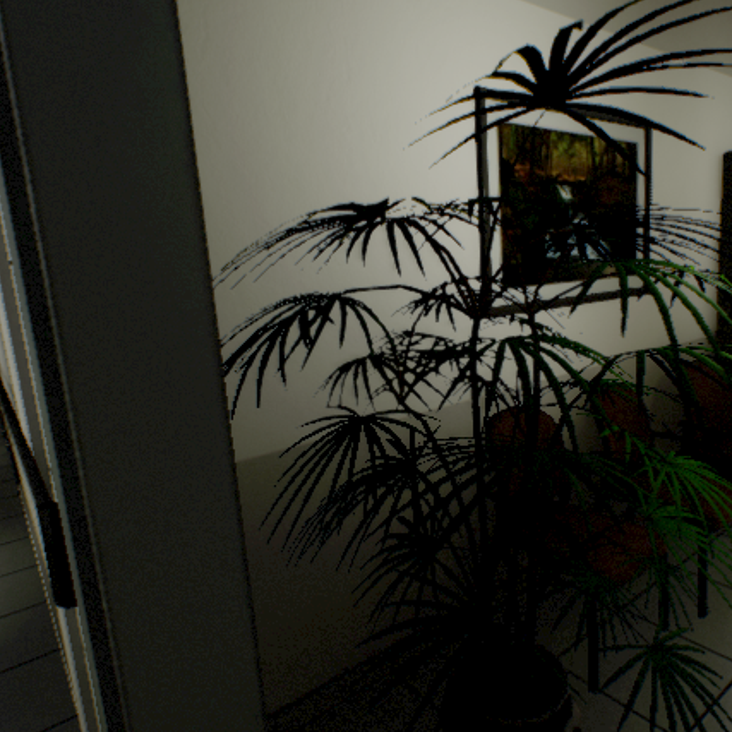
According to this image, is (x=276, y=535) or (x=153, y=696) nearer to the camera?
(x=153, y=696)

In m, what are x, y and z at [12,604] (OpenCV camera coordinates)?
(-1.81, 1.24, 2.92)

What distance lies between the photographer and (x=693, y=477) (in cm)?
105

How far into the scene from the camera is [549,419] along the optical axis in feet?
8.12

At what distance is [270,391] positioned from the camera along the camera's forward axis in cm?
177

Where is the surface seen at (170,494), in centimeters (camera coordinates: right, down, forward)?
(-28, 19, 82)

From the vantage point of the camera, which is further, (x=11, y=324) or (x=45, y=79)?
(x=11, y=324)

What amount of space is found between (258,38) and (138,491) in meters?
1.42

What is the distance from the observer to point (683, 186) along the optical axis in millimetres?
3117

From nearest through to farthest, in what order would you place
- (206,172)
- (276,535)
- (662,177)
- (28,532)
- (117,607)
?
(117,607), (206,172), (276,535), (662,177), (28,532)

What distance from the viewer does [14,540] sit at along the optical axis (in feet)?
12.1

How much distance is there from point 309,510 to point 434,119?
4.88ft

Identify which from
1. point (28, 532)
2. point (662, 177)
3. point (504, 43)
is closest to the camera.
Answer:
point (504, 43)

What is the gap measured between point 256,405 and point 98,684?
0.96 metres

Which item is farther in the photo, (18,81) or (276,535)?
(276,535)

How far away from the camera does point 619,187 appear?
274cm

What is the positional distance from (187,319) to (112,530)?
31 centimetres

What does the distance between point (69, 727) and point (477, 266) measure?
2319mm

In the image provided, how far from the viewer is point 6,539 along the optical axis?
3.73m

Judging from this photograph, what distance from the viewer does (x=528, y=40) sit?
2.28m

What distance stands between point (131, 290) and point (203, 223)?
17 cm

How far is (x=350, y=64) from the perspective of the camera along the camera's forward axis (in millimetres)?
1823

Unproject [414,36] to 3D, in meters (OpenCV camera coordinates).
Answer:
(0.18, -1.16, 1.96)
